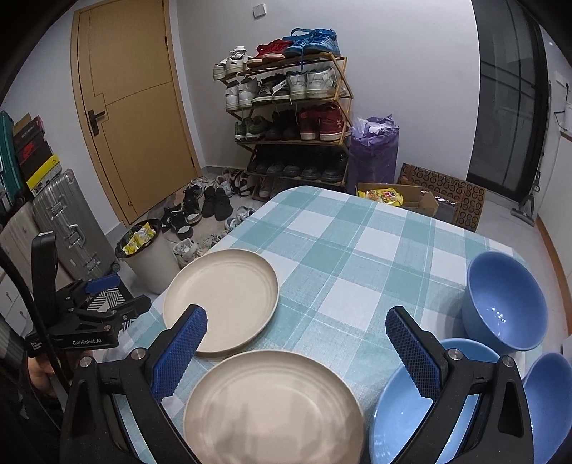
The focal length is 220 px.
Depth order question: does the spot at [148, 96] come after the spot at [256, 73] going away from the camera?
1. No 2. Yes
2
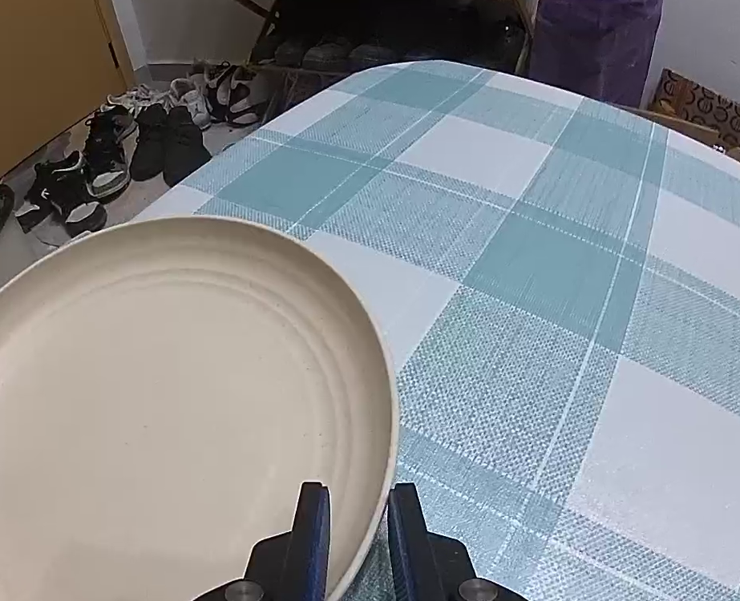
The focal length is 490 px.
Depth order question: does the spot at [136, 85] come after the spot at [432, 401] going away from the camera?
1. Yes 2. No
1
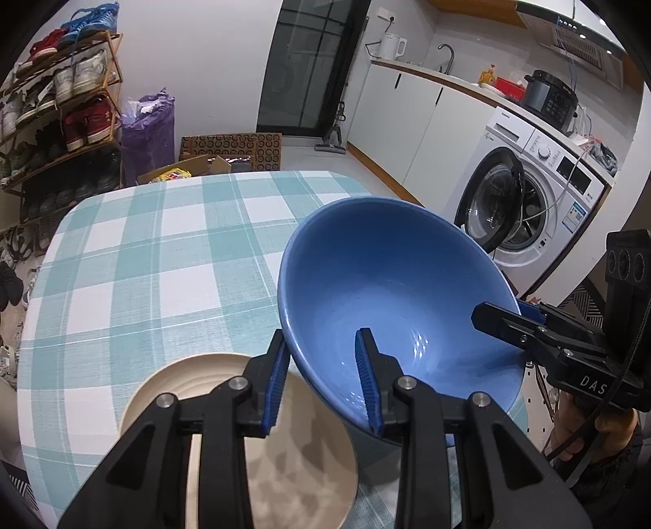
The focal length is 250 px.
Depth order question: does the spot at [202, 335] come after the spot at [363, 118] going away from the camera?
1. No 2. Yes
1
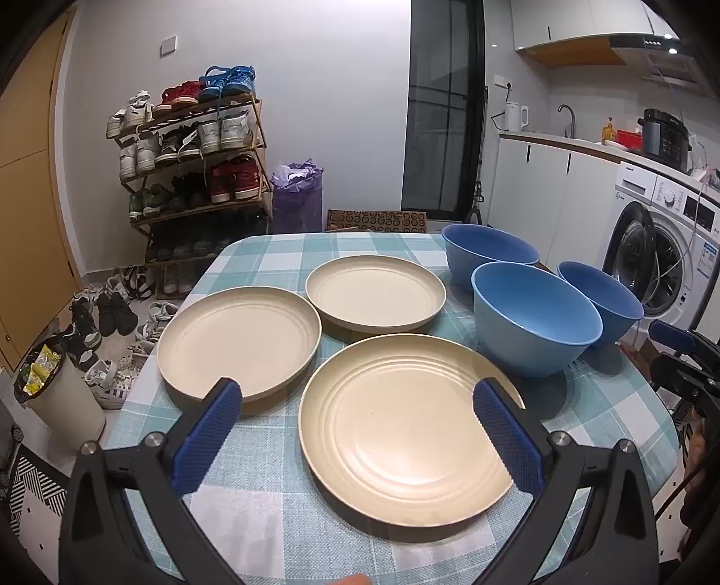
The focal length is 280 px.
Depth order question: does the spot at [447, 161] come after the spot at [326, 97] going away from the camera?
1. Yes 2. No
1
